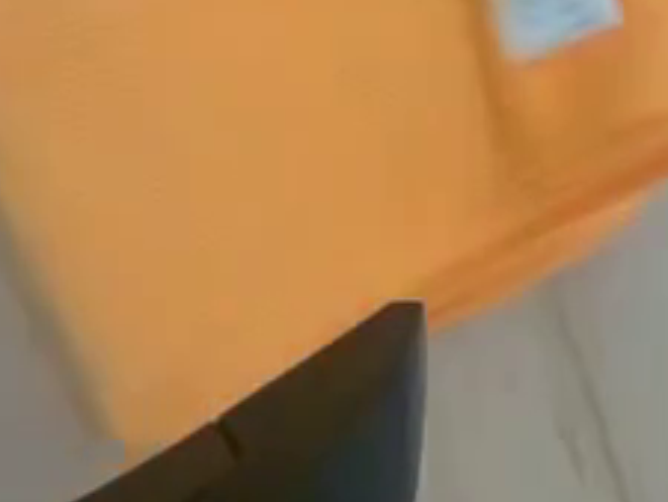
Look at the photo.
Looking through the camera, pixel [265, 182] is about 19 cm away.
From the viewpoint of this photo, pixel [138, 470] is 7 cm away.
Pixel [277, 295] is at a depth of 19 cm.
